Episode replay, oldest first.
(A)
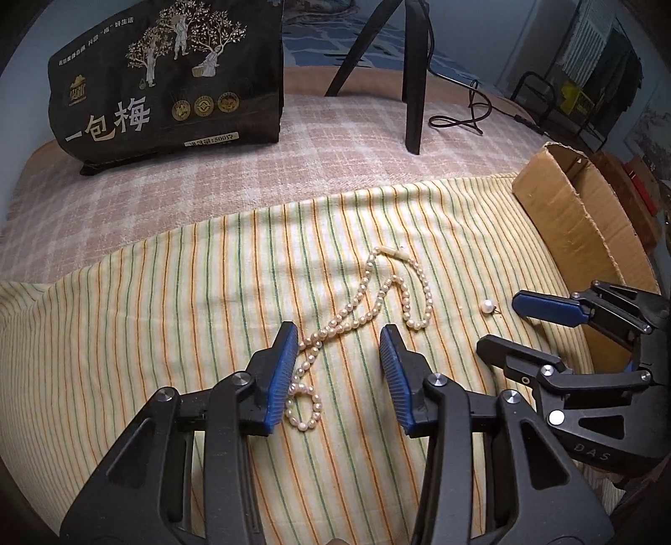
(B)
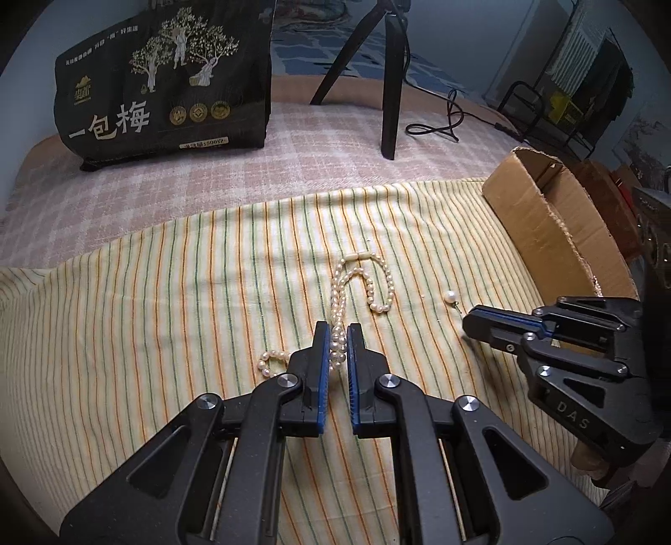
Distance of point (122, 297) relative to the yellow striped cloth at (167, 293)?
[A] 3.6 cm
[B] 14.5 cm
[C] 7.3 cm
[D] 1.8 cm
A
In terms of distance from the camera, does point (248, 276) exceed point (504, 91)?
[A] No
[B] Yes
A
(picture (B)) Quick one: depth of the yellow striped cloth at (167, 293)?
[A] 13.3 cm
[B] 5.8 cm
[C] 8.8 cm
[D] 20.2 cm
A
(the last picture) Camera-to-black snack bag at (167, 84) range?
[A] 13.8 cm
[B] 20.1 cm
A
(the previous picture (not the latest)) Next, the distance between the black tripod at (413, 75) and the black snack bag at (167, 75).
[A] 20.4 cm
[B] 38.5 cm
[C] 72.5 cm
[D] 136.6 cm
A
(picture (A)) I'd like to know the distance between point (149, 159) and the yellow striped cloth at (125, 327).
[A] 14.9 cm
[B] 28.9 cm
A
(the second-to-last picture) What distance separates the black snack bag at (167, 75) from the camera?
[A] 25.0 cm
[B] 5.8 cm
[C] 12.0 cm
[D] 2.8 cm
C
